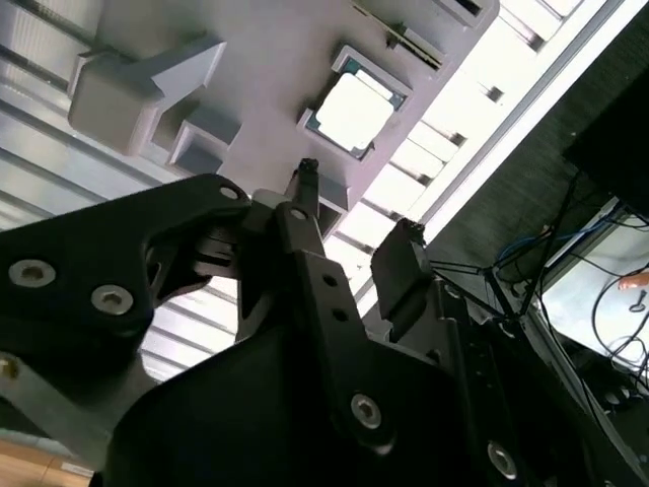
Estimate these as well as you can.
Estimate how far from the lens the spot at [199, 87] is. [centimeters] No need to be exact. 28 cm
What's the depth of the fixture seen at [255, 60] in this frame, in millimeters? 272 mm
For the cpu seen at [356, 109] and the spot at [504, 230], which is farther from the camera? the spot at [504, 230]
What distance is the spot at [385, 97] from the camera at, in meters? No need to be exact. 0.27 m
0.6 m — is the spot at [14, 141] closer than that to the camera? yes
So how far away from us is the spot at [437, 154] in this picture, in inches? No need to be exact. 12 in
